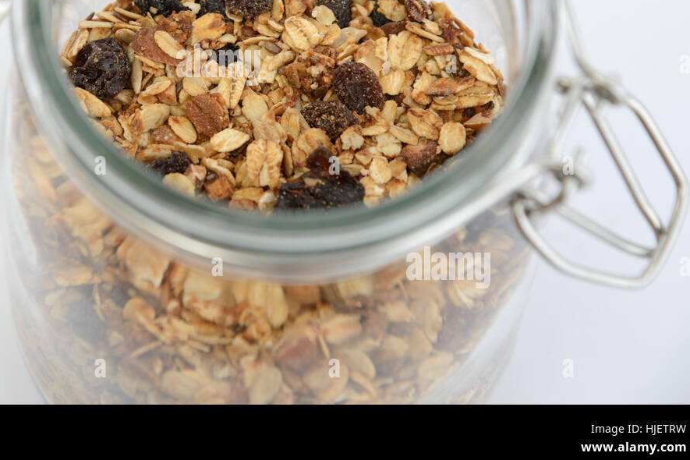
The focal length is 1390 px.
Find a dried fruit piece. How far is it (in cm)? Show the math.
Location: (320, 185)
Edges: (278, 194), (353, 178)
Apparent size = sqrt((353 - 278)^2 + (194 - 178)^2) = 77 px
Actual size ≈ 1.6 cm
Distance from the camera = focal length * actual size / apparent size = 1390 * 1.6 / 77 = 28.9 cm
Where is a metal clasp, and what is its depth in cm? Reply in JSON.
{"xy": [577, 176], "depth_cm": 25.3}
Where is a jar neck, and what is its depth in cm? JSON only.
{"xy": [277, 228], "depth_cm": 24.2}
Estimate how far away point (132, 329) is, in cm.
27.4
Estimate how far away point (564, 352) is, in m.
0.363
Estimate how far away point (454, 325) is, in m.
0.282
